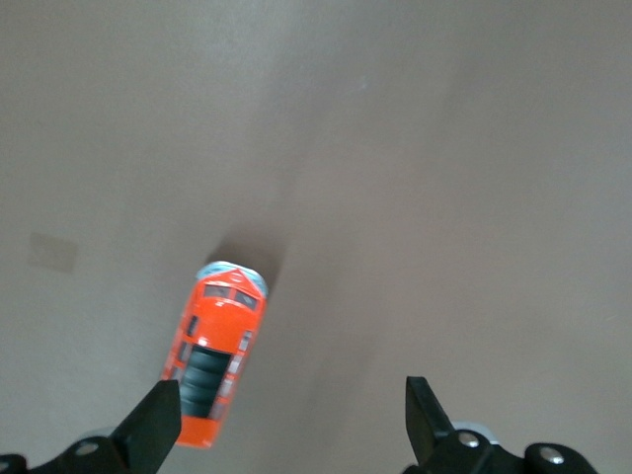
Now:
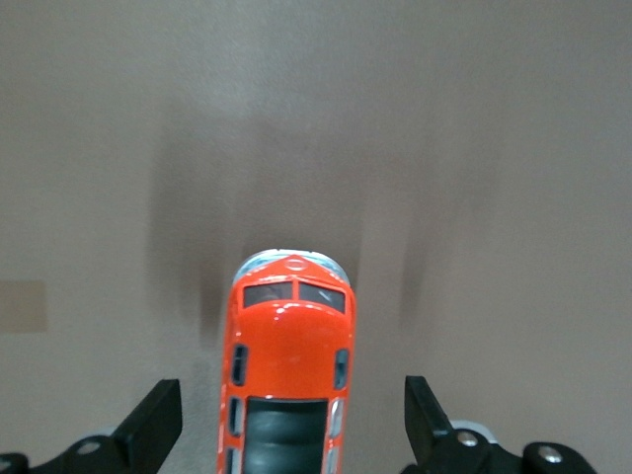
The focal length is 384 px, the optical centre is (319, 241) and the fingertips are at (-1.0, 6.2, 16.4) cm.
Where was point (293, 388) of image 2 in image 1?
[217, 345]
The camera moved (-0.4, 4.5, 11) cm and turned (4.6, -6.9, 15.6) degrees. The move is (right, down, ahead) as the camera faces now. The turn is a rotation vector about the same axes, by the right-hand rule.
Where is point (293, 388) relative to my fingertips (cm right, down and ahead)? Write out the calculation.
Same point in image 1: (217, 345)
Lens distortion: small
With the camera's turn undone = (217, 345) rotated by (-4.6, 6.9, -15.6) degrees = (298, 394)
Parallax in y = 394 - 388 = 6 px, too small to triangulate
Depth by eye: about 12.4 cm
Right of the camera = (x - centre x) * depth / focal length = (293 - 319) * 12.4 / 384 = -0.8 cm
Down from the camera = (y - centre y) * depth / focal length = (388 - 241) * 12.4 / 384 = 4.7 cm
Offset = (right, down, depth) - fingertips = (-0.8, 4.7, 12.4) - (-1.0, 6.2, 16.4) = (0.2, -1.5, -4.0) cm
Would closing now pinch that exact spot? maybe
